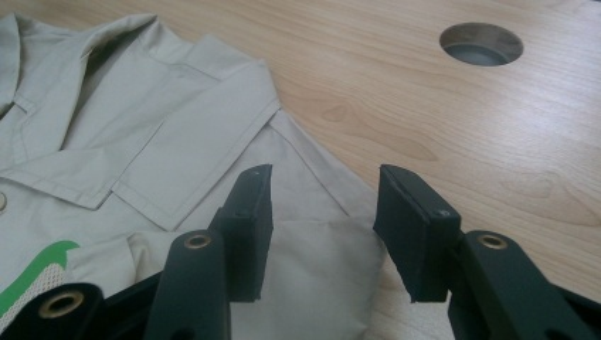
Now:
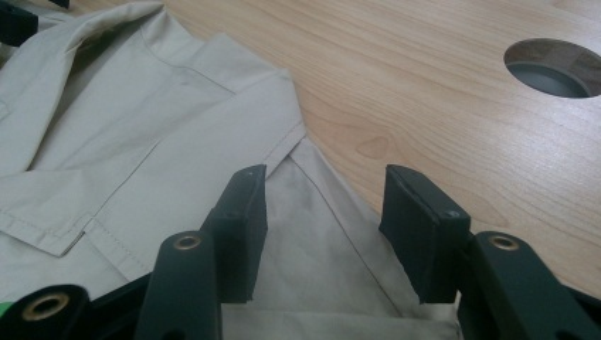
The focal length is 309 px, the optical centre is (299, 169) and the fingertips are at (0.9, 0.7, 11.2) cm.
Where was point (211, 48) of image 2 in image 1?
[200, 48]
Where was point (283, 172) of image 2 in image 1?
[264, 135]
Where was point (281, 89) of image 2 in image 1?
[259, 74]
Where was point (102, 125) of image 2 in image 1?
[116, 113]
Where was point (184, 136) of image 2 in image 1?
[184, 115]
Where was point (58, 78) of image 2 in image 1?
[76, 79]
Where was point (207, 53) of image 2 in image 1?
[197, 52]
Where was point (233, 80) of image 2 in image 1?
[219, 70]
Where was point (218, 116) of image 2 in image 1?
[210, 98]
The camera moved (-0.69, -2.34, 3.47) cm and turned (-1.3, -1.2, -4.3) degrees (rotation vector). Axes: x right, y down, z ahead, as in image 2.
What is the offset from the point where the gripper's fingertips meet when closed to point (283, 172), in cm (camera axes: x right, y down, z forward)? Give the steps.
Match in image 1: (264, 135)
Lens distortion: small
Corrected for the turn = (264, 135) rotated by (1.3, 1.2, 4.3) degrees = (273, 126)
Disparity in y = 126 − 172 = -46 px
Pixels from centre = 126 − 169 = -43 px
Depth = (focal length × move down − pixels from centre × move ahead) / disparity = (309 × (-2.34) − (-43) × 3.47) / (-46) = (-723.06 − (-149.21)) / (-46) = -573.85 / (-46) = 12.5 cm
Right of the camera = (x − centre x) × depth / focal length = (283 − 299) × 12.5 / 309 = -0.6 cm
Down from the camera = (y − centre y) × depth / focal length = (172 − 169) × 12.5 / 309 = 0.1 cm
From the fingertips = (right, down, depth) − fingertips = (-0.6, 0.1, 12.5) − (0.9, 0.7, 11.2) = (-1.5, -0.6, 1.3) cm
Between the fingers? maybe
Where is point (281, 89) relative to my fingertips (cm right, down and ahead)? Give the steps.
Match in image 1: (259, 74)
Lens distortion: small
Corrected for the turn = (259, 74) rotated by (1.3, 1.2, 4.3) degrees = (273, 64)
Disparity in y = 64 − 89 = -25 px
Pixels from centre = 64 − 169 = -105 px
Depth = (focal length × move down − pixels from centre × move ahead) / disparity = (309 × (-2.34) − (-105) × 3.47) / (-25) = (-723.06 − (-364.35)) / (-25) = -358.71 / (-25) = 14.3 cm
Right of the camera = (x − centre x) × depth / focal length = (281 − 299) × 14.3 / 309 = -0.8 cm
Down from the camera = (y − centre y) × depth / focal length = (89 − 169) × 14.3 / 309 = -3.7 cm
From the fingertips = (right, down, depth) − fingertips = (-0.8, -3.7, 14.3) − (0.9, 0.7, 11.2) = (-1.7, -4.4, 3.1) cm
Between the fingers? no
